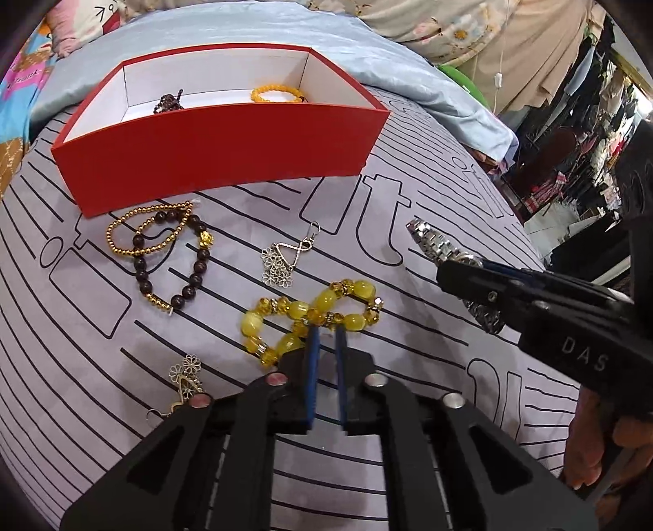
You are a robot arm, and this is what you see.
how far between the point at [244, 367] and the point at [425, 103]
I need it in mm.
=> That's roughly 542 mm.
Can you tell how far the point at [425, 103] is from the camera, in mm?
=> Maybe 410 mm.
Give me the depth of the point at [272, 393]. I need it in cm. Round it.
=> About 7 cm.
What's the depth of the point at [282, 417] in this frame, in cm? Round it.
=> About 7 cm from the camera.
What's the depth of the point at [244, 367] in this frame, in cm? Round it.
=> 11 cm or so.
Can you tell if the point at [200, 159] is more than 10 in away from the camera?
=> No.
